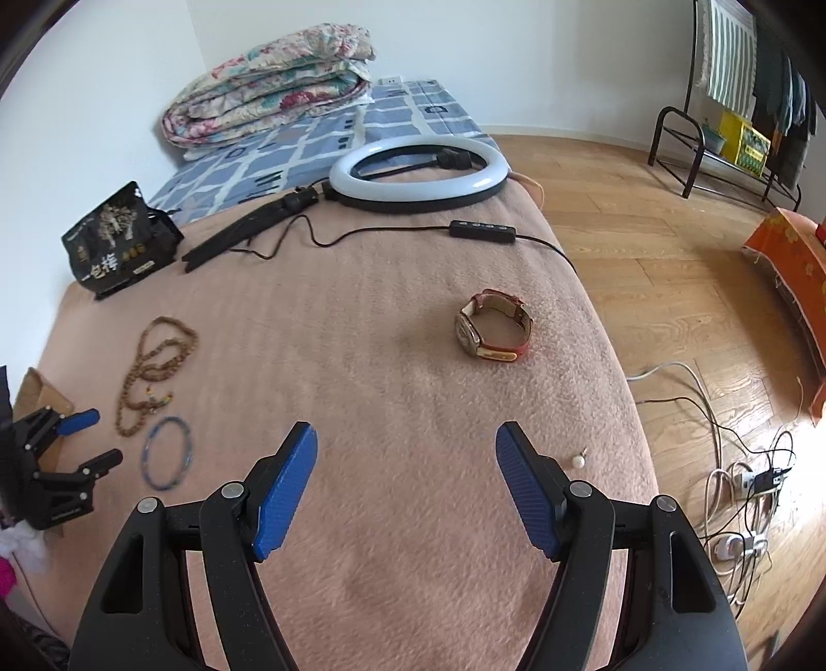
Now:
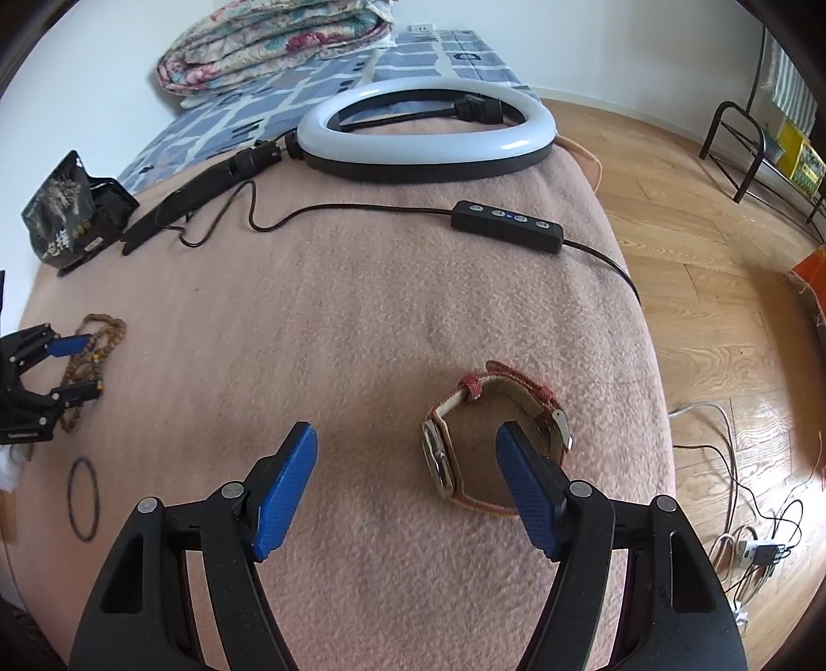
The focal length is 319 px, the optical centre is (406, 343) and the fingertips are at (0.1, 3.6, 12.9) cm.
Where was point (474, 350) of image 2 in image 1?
[475, 290]
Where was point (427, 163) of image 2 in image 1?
[427, 199]
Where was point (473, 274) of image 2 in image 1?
[467, 257]
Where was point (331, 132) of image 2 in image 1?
[356, 180]
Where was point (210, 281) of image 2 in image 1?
[289, 279]
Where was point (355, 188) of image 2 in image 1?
[383, 217]
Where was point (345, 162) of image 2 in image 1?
[372, 201]
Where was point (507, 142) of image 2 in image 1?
[477, 181]
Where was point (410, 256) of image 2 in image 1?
[429, 252]
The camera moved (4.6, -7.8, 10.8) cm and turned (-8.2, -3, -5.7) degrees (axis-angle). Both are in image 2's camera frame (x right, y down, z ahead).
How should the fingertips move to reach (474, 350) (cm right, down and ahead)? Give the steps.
Match in image 1: (475, 290)
Lens distortion: small
Without the rotation = (475, 290) rotated by (8.2, 3, 5.7) degrees = (503, 249)
Parallax in y = 249 - 350 = -101 px
Pixels from centre = 249 - 343 = -94 px
Depth = (focal length * move down - pixels from centre * move ahead) / parallax = (319 * (-7.8) - (-94) * 10.8) / (-101) = (-2488.2 - (-1015.2)) / (-101) = -1473 / (-101) = 14.6 cm
Right of the camera = (x - centre x) * depth / focal length = (474 - 406) * 14.6 / 319 = 3.1 cm
Down from the camera = (y - centre y) * depth / focal length = (350 - 343) * 14.6 / 319 = 0.3 cm
From the fingertips = (right, down, depth) - fingertips = (3.1, 0.3, 14.6) - (0.1, 3.6, 12.9) = (3.0, -3.3, 1.7) cm
Would closing now pinch that exact spot? no
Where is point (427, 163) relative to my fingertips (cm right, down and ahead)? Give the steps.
Match in image 1: (427, 199)
Lens distortion: too large to triangulate
Estimated depth ~ 19.3 cm
Right of the camera ~ 1.4 cm
Down from the camera ~ -12.3 cm
From the fingertips = (right, down, depth) - fingertips = (1.4, -12.3, 19.3) - (0.1, 3.6, 12.9) = (1.3, -15.9, 6.4) cm
Would closing now pinch that exact spot? no
